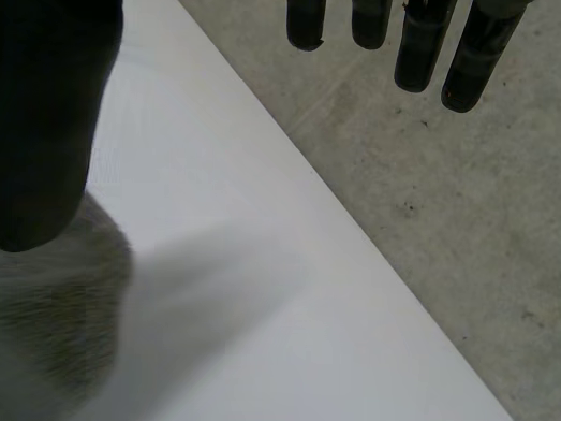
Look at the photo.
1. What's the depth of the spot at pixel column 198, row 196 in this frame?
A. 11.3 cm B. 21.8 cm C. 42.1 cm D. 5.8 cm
C
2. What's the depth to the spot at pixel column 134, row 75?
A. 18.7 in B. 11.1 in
A
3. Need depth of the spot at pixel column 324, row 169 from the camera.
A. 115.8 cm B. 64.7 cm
B
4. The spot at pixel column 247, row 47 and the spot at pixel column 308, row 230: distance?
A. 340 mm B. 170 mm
A
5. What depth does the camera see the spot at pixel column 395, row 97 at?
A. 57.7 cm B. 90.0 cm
A
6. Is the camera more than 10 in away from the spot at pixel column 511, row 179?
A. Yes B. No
A
